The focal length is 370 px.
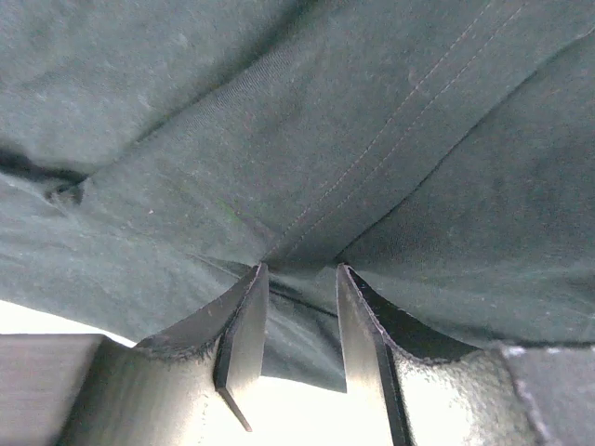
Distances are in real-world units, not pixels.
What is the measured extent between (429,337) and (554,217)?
76 mm

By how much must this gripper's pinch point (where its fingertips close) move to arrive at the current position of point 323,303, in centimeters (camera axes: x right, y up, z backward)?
(1.0, -1.8, -2.6)

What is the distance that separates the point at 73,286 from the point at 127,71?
0.15 m

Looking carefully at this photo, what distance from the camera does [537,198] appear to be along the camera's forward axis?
0.389 feet

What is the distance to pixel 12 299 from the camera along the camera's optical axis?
9.87 inches

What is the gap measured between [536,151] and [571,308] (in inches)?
2.69

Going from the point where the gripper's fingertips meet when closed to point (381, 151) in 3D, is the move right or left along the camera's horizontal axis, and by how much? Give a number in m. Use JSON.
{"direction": "right", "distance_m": 0.028}

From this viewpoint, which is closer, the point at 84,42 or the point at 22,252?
the point at 84,42

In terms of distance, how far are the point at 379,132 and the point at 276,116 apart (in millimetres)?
36

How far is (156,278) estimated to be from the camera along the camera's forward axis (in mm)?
199

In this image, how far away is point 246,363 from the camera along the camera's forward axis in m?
0.10

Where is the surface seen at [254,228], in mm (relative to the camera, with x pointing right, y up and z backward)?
(-22, 0, -159)

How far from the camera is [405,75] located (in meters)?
0.11

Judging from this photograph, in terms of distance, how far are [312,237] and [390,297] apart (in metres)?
0.04

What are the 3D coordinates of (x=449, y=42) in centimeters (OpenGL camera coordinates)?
(4.1, 5.3, -10.2)

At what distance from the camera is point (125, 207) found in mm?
160

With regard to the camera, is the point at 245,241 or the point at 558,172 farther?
the point at 245,241

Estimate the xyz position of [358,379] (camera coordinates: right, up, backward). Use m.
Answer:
(0.013, -0.037, -0.090)

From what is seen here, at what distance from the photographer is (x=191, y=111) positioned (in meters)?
0.13

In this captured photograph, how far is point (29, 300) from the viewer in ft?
0.81

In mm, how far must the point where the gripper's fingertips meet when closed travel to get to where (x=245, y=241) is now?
31

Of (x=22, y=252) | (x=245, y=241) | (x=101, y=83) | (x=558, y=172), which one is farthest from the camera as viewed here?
(x=22, y=252)

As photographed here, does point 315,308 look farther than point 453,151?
Yes

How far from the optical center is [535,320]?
149mm

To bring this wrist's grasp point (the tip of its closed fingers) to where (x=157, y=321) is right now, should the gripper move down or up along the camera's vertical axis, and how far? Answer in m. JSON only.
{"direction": "down", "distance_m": 0.039}

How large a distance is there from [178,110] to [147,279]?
10.6cm

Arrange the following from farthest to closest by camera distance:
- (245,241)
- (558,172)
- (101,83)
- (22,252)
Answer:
1. (22,252)
2. (245,241)
3. (101,83)
4. (558,172)
